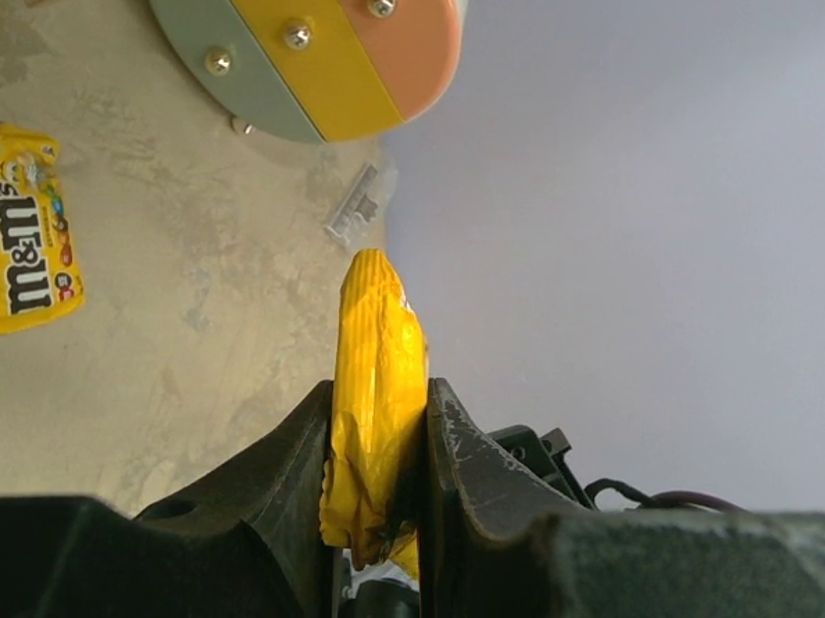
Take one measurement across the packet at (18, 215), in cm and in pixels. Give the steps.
Actual span ≈ 12.5 cm
Opposite edges: (1, 125), (39, 323)
Span in pixels = √((39 − 1)² + (323 − 125)²) = 202 px
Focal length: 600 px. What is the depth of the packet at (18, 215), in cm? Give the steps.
Depth = focal length × actual span ÷ span in pixels = 600 × 12.5 ÷ 202 = 37.1 cm
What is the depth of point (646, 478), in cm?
69.0
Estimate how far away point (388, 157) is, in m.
0.818
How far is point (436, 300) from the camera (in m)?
0.829
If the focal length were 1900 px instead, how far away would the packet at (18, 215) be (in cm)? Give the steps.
Depth = focal length × actual span ÷ span in pixels = 1900 × 12.5 ÷ 202 = 117.6 cm
